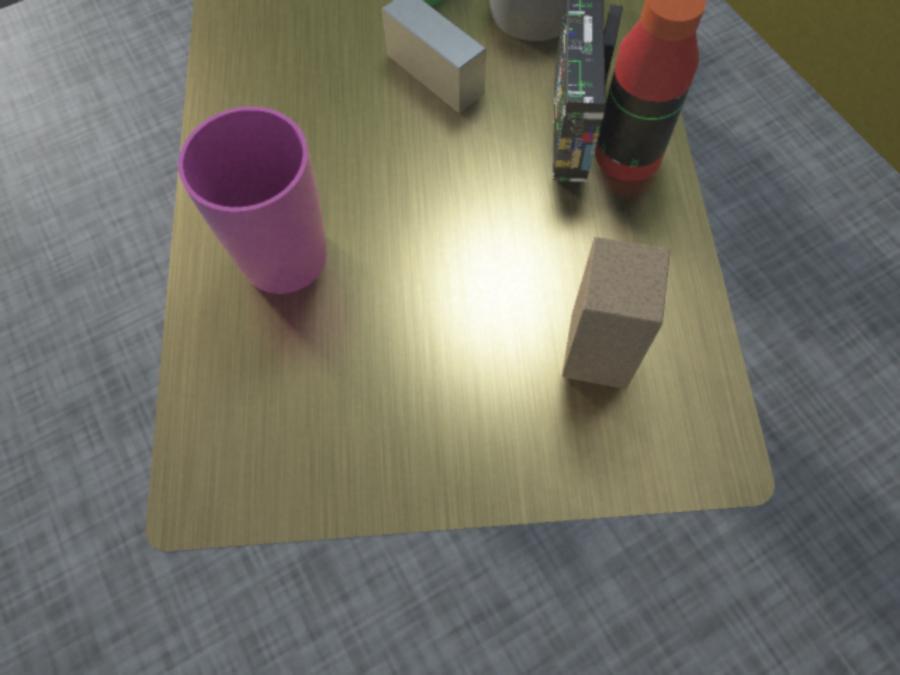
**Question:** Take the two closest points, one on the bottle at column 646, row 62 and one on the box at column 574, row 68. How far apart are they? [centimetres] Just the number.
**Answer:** 0.5

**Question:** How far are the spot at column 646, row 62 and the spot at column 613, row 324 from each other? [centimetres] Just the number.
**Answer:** 14.9

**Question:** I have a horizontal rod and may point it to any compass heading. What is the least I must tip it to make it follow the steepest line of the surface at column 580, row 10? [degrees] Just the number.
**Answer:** 0

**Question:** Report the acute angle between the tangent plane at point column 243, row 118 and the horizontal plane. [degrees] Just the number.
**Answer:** 89

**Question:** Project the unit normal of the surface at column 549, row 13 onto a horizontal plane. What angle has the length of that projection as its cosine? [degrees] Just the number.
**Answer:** 3

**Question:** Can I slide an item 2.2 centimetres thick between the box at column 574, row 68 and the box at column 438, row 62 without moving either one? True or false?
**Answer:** True.

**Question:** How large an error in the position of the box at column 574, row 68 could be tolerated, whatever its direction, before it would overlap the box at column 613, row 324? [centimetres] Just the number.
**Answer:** 9.5

